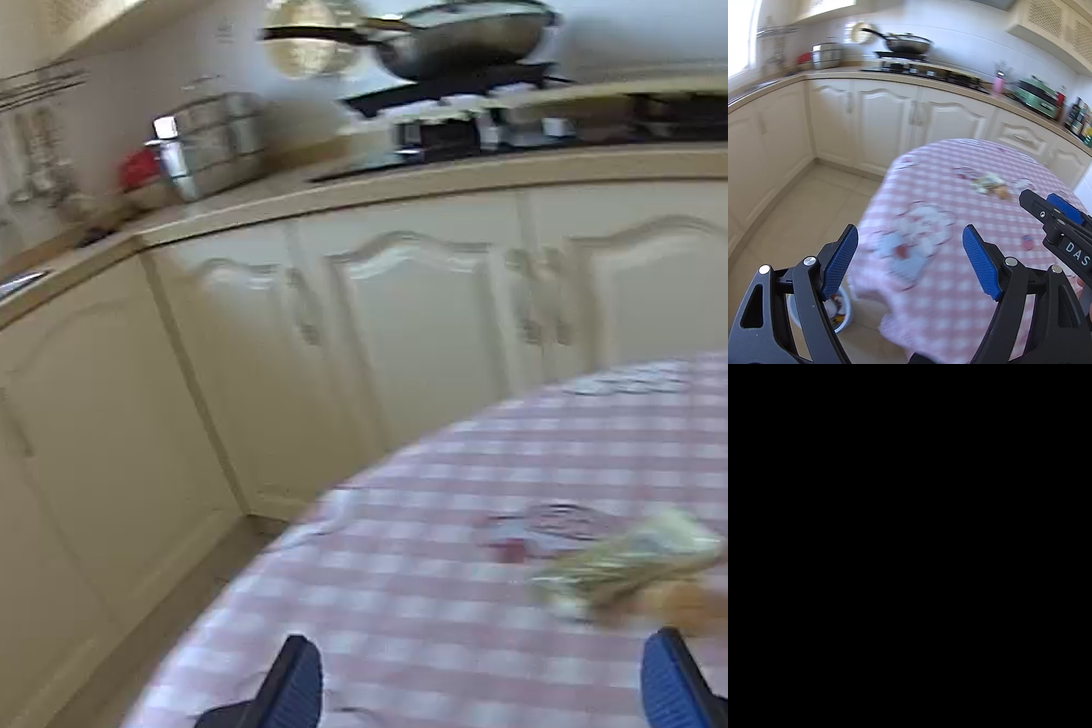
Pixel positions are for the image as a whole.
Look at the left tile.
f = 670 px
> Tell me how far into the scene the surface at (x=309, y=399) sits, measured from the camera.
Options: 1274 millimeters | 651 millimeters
1274 millimeters
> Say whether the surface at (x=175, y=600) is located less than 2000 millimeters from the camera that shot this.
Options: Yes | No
Yes
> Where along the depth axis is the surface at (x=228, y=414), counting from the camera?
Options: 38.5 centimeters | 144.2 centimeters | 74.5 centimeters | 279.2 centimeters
144.2 centimeters
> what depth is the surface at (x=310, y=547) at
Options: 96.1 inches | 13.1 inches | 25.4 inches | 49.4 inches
13.1 inches
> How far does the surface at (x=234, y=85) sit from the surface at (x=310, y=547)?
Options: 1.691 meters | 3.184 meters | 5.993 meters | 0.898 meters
1.691 meters
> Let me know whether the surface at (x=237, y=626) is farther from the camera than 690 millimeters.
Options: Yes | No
No
